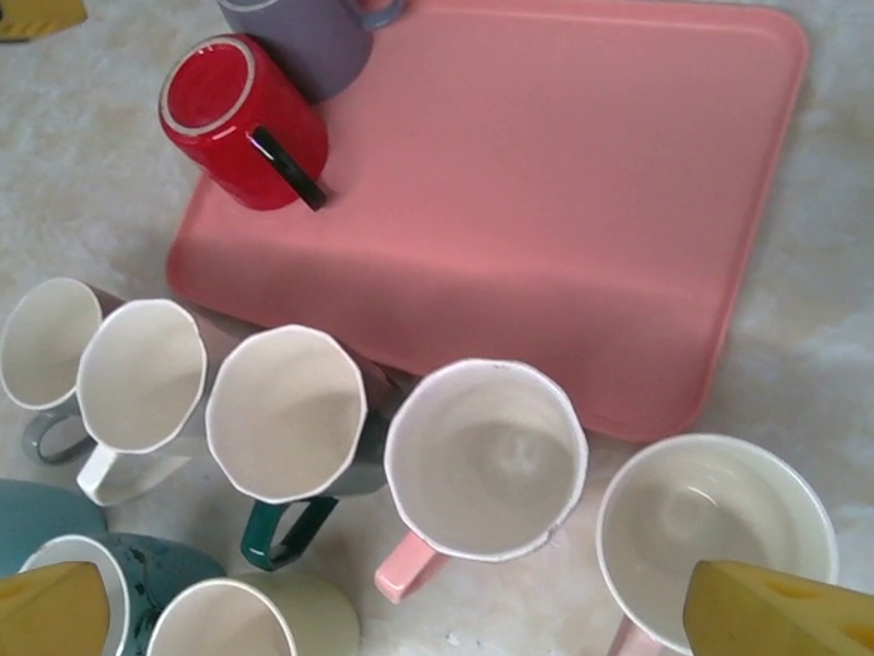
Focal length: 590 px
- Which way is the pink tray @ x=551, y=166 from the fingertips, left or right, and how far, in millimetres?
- Approximately 102 mm right.
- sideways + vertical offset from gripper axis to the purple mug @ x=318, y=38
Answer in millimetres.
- It's 49 mm left and 100 mm up.
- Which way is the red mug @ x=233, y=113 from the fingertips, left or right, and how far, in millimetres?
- Approximately 95 mm left.
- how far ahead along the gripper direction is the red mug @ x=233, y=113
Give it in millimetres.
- About 319 mm.
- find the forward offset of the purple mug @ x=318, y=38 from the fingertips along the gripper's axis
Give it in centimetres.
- That'd be 38.4 cm.
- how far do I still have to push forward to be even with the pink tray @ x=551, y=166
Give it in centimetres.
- It's 32.5 cm.
